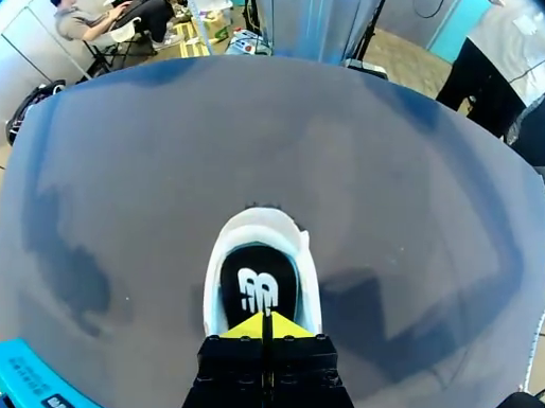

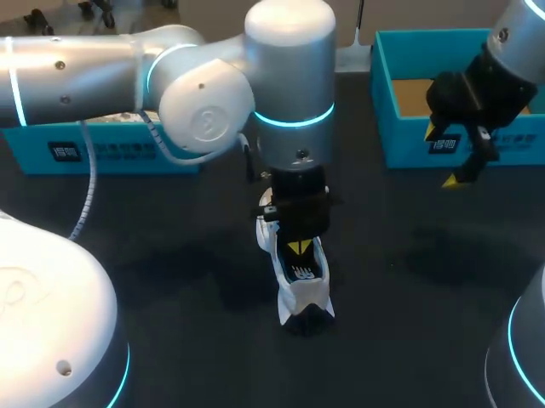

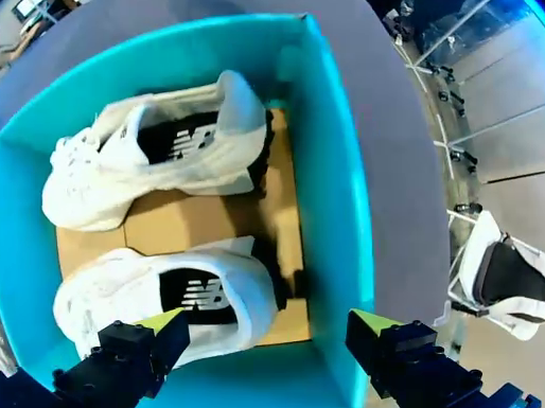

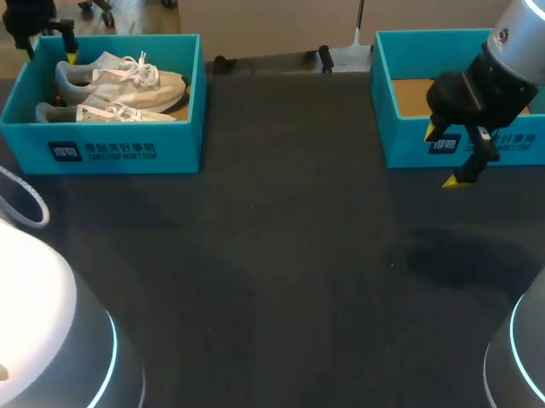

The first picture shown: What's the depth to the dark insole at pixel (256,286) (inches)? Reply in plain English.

About 6.1 in.

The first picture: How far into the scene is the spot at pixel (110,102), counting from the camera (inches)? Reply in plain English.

That's 12.1 in.

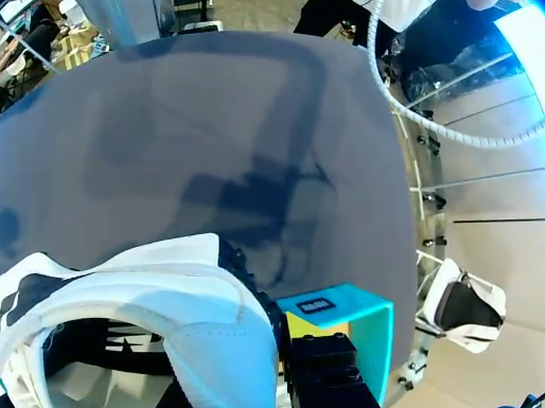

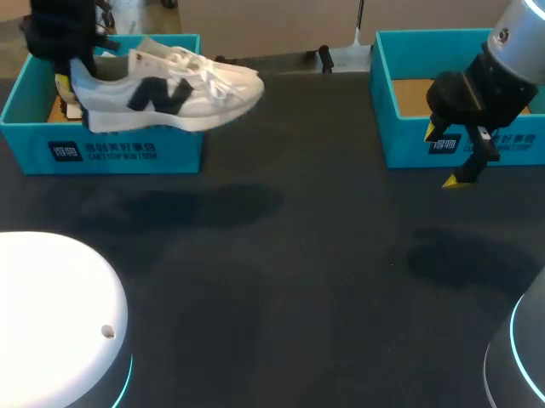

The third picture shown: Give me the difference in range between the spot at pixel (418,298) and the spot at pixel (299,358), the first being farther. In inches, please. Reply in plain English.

Estimated 2.4 in.

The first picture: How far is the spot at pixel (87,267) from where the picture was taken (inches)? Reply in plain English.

It's about 9.3 in away.

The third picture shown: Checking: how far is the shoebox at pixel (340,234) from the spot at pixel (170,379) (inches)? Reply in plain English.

Just about 8.1 in.

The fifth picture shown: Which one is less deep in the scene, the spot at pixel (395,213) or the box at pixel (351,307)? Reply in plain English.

The box at pixel (351,307) is the nearer one.

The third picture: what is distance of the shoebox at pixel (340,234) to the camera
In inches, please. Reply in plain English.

Its depth is about 5.3 in.

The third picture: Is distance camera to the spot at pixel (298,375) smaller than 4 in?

no

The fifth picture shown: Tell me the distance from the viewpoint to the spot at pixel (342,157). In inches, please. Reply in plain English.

Approximately 18.3 in.

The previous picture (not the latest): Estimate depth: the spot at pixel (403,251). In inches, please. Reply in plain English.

18.9 in.

